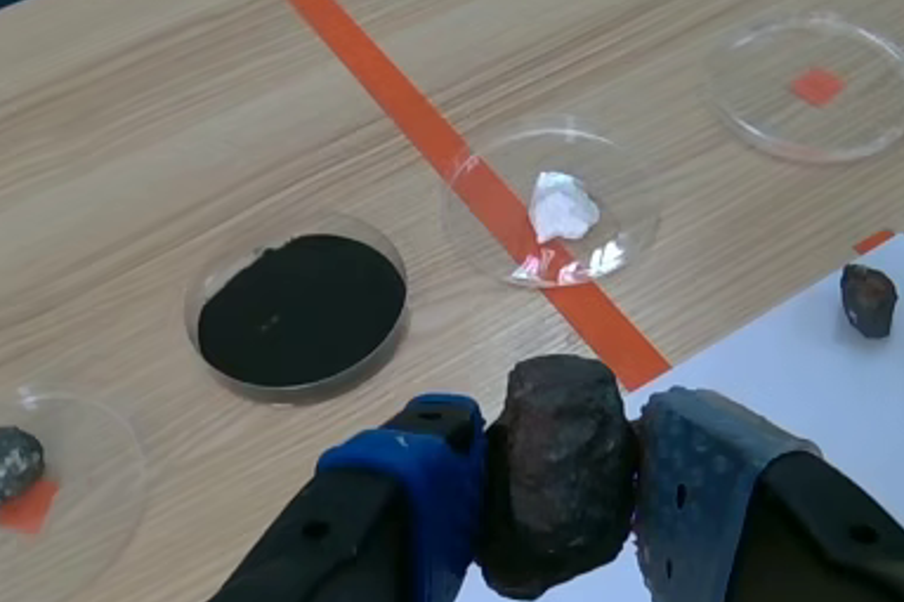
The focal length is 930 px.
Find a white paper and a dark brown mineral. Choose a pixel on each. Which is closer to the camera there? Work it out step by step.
White paper: pixel (560, 208), depth ≈ 37.7 cm
Dark brown mineral: pixel (560, 466), depth ≈ 13.3 cm
Depths: 13.3 < 37.7
Closer to the camera: dark brown mineral
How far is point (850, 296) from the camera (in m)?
0.343
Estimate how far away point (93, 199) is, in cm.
41.9
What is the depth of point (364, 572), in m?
0.103
